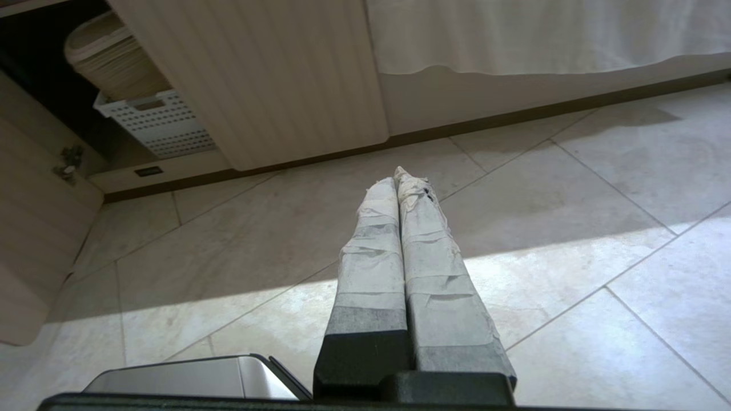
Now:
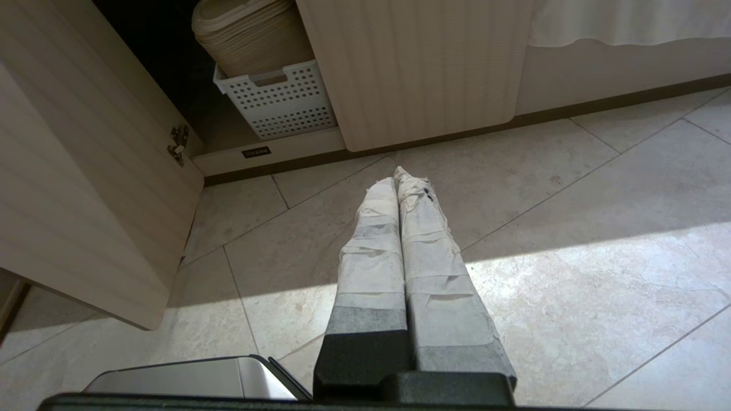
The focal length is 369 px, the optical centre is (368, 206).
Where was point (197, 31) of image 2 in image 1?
[69, 60]
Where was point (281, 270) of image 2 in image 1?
[162, 286]
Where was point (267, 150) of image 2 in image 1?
[159, 170]
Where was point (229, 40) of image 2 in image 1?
[100, 68]
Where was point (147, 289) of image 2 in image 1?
[19, 306]
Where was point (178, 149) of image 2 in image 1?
[68, 170]
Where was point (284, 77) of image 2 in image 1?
[161, 102]
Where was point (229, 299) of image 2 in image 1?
[111, 314]
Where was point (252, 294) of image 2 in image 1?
[131, 309]
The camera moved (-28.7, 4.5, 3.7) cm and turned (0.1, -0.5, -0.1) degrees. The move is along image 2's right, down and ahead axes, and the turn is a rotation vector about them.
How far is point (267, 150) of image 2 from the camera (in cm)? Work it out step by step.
Same point in image 1: (159, 170)
Lens distortion: small
With the camera's turn undone = (159, 170) rotated by (-0.1, 0.5, 0.1) degrees = (163, 170)
Disparity in x = 163 - 267 = -104 px
Pixels from centre = 163 - 368 = -205 px
Depth = (focal length * move right - pixels from centre * move ahead) / disparity = (369 * (-28.7) - (-205) * 3.7) / (-104) = (-10590.3 - (-758.5)) / (-104) = -9831.8 / (-104) = 94.5 cm
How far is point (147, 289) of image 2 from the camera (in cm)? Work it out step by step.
Same point in image 1: (19, 306)
Lens distortion: too large to triangulate
Depth by eye: about 74.4 cm
